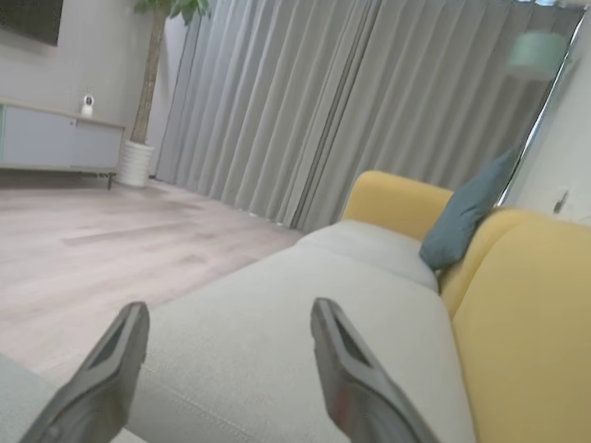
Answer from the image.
1. What's the camera depth reading for point (455, 74)?
Approx. 3.40m.
2. What's the camera depth reading for point (7, 265)?
Approx. 1.31m.
3. What's the camera depth reading for point (588, 219)?
Approx. 1.60m.
4. What's the camera depth reading for point (263, 21)?
Approx. 3.73m.
